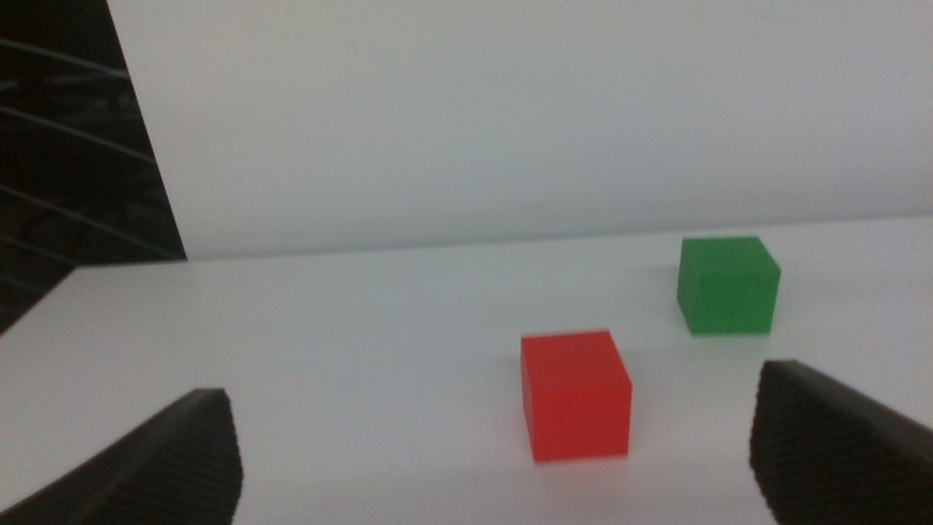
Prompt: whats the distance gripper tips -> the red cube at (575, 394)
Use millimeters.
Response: About 222 millimeters.

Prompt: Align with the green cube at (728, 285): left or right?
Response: Right.

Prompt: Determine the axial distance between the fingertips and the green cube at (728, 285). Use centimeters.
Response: About 29.7 centimeters.

